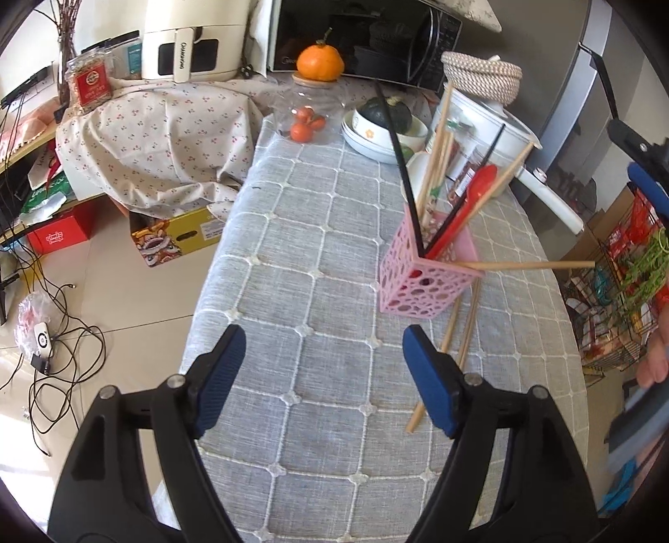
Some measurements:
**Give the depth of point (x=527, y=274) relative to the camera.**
It's roughly 0.356 m from the lens.

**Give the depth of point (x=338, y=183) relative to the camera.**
It's roughly 0.392 m from the lens.

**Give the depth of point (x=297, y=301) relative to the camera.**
It's roughly 0.266 m from the lens.

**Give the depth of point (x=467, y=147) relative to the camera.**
It's roughly 0.383 m from the lens.

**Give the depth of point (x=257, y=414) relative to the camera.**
It's roughly 0.191 m from the lens.

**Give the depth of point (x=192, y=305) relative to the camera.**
It's roughly 0.557 m from the lens.

